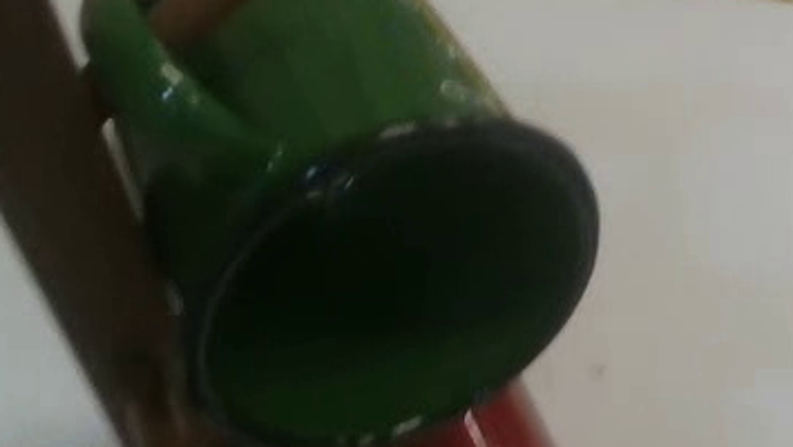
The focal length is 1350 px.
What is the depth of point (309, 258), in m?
0.318
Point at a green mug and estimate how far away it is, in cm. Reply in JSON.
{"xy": [376, 244], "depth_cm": 31.8}
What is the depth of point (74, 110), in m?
0.230
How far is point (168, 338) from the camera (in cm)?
28.5
